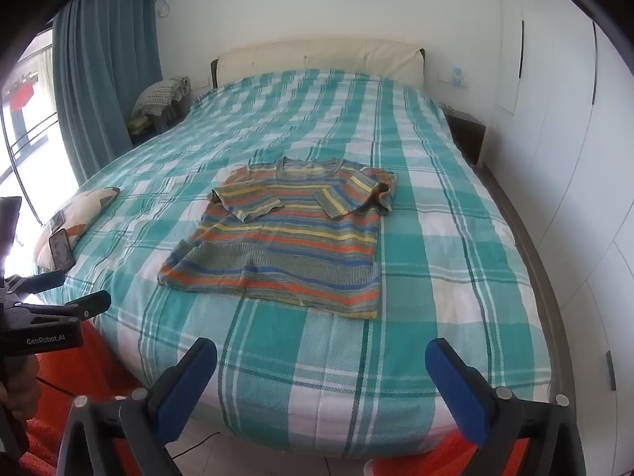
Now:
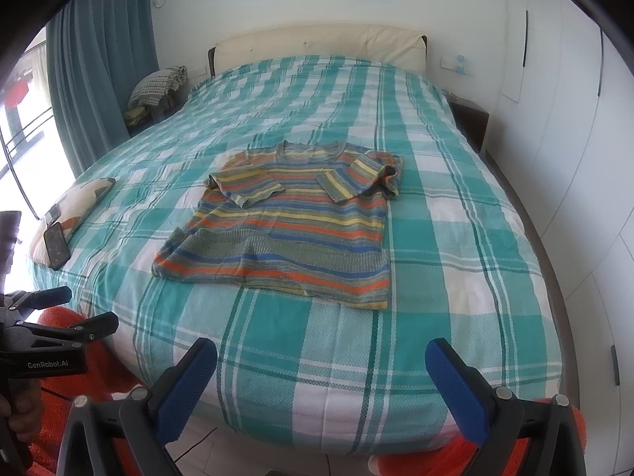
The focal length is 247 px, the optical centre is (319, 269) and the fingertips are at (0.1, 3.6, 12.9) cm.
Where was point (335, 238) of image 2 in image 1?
[330, 252]
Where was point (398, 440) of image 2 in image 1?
[388, 441]
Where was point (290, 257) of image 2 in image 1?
[288, 270]
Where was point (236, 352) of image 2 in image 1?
[237, 357]
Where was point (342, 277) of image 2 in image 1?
[336, 289]
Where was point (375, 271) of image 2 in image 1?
[366, 283]
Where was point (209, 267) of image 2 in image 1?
[212, 278]
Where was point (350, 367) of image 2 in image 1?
[342, 372]
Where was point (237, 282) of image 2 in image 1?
[238, 292]
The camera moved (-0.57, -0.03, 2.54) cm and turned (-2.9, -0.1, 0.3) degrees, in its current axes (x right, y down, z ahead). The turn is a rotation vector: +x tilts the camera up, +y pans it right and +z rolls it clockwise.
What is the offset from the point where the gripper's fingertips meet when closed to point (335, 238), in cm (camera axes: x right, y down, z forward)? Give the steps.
In image 1: (330, 252)
Lens distortion: small
With the camera's turn undone = (330, 252) rotated by (2.9, 0.1, -0.3) degrees = (330, 239)
Parallax in x = 330 - 335 = -5 px, too small to triangulate
Estimated depth: about 37.2 cm
Right of the camera = (x - centre x) * depth / focal length = (335 - 319) * 37.2 / 247 = 2.4 cm
Down from the camera = (y - centre y) * depth / focal length = (238 - 269) * 37.2 / 247 = -4.7 cm
From the fingertips = (right, down, depth) - fingertips = (2.4, -4.7, 37.2) - (0.1, 3.6, 12.9) = (2.3, -8.3, 24.3) cm
Between the fingers? no
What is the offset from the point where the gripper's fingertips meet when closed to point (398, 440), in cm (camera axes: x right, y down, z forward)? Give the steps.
In image 1: (388, 441)
Lens distortion: significant, but it mostly cancels in the depth
With the camera's turn undone = (388, 441) rotated by (2.9, 0.1, -0.3) degrees = (387, 423)
Parallax in y = 423 - 440 = -17 px
Pixels from centre = 423 - 269 = 154 px
Depth = (focal length * move down - pixels from centre * move ahead) / parallax = (247 * (-0.03) - 154 * 2.54) / (-17) = (-7.41 - 391.16) / (-17) = -398.57 / (-17) = 23.4 cm
Right of the camera: about 9.5 cm
Down from the camera: about 20.7 cm
From the fingertips = (right, down, depth) - fingertips = (9.5, 20.7, 23.4) - (0.1, 3.6, 12.9) = (9.4, 17.1, 10.5) cm
Between the fingers? no
